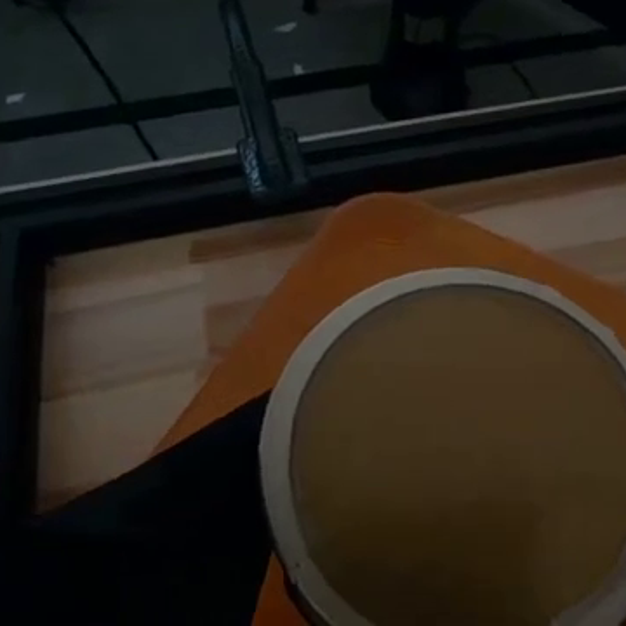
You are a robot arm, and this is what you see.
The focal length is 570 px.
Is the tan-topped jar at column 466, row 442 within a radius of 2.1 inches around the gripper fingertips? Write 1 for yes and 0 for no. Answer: 1
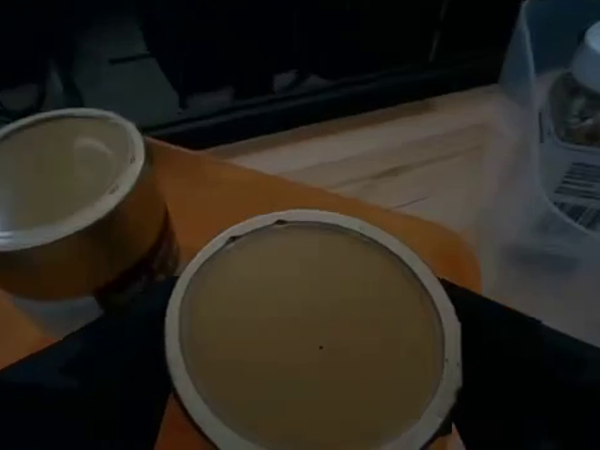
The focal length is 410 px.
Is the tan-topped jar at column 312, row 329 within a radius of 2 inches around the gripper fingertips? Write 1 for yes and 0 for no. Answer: 1
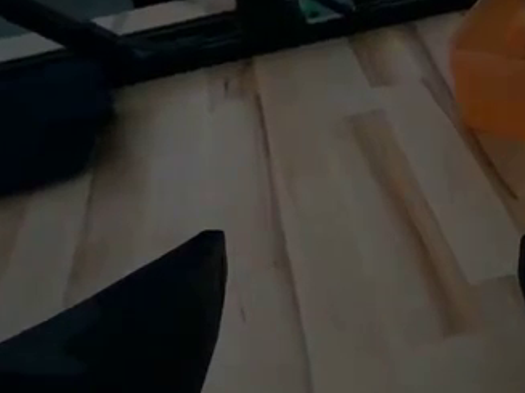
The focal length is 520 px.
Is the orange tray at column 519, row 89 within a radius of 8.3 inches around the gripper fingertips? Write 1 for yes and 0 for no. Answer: 0
